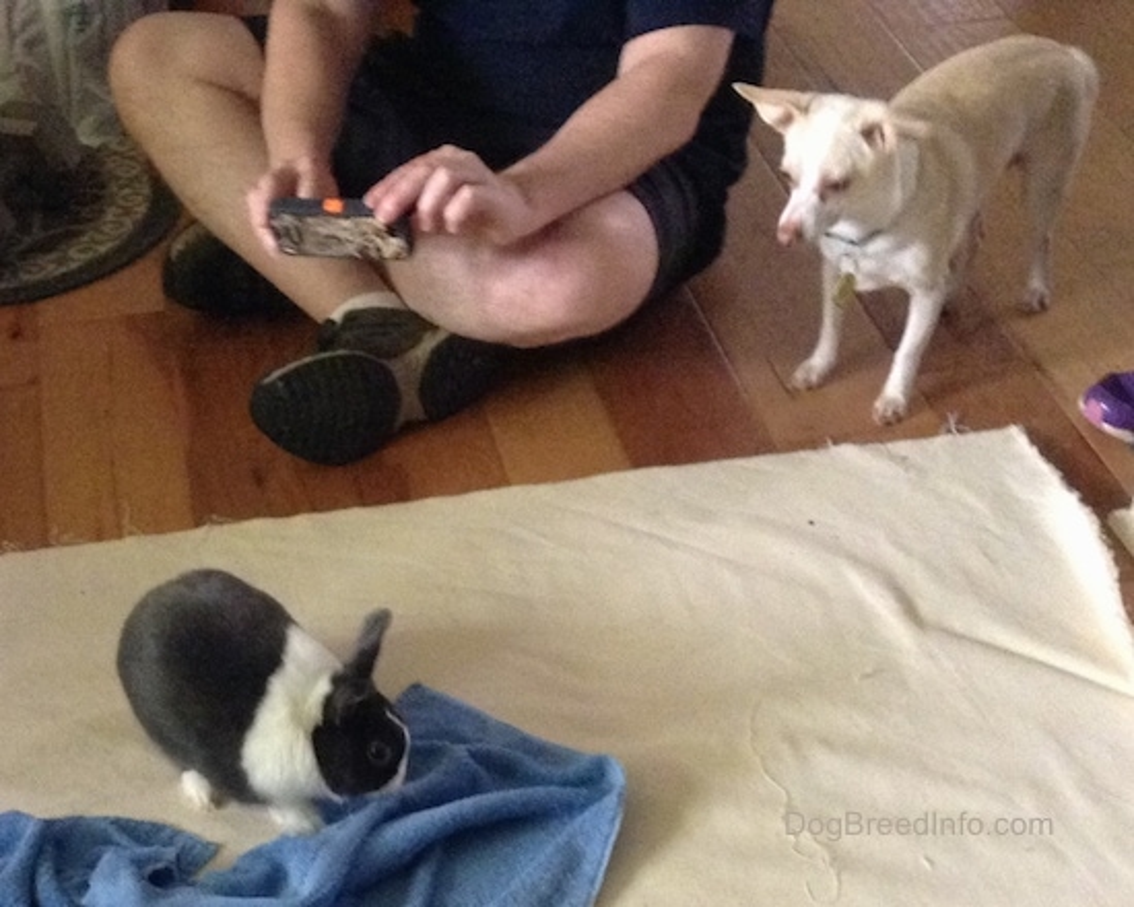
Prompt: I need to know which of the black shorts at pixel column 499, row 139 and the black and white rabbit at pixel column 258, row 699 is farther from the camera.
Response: the black shorts

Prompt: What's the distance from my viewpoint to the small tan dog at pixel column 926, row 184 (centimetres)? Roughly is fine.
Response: roughly 230 cm

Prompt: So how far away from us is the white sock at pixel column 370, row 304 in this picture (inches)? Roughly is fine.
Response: roughly 95 in

